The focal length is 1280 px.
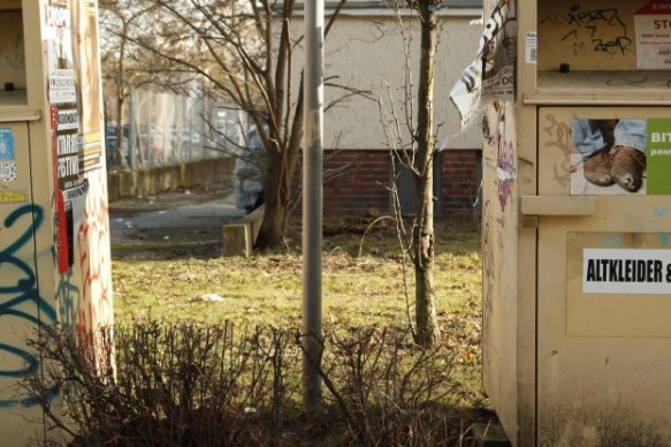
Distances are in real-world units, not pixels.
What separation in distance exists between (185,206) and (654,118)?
1563cm

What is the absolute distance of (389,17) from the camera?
13.8 metres

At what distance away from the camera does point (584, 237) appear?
5.17 meters

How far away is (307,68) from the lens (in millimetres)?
5959

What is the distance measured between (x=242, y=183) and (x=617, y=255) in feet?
36.7

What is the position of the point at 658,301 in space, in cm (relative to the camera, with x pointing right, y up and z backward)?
(128, -30, -517)

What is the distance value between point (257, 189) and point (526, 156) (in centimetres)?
1059

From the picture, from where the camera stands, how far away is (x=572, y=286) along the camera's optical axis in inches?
204

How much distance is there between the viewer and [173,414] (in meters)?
5.06

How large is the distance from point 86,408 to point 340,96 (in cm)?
929

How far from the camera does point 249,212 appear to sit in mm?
15741

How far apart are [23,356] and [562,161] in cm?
234

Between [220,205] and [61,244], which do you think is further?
[220,205]

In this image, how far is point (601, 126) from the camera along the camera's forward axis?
5.12m

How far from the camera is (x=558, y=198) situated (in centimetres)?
511

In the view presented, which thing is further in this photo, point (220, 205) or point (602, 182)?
point (220, 205)

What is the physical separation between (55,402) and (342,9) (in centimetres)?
911

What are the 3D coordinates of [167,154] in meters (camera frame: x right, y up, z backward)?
(-3.64, 1.48, -27.62)

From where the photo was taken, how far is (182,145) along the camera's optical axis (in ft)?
95.5

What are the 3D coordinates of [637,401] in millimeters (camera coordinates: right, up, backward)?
(1196, -703, -5214)

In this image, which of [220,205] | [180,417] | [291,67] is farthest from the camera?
[220,205]

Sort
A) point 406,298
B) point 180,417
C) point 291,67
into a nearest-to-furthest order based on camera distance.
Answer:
point 180,417, point 406,298, point 291,67

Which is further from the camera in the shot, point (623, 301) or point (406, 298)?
point (406, 298)
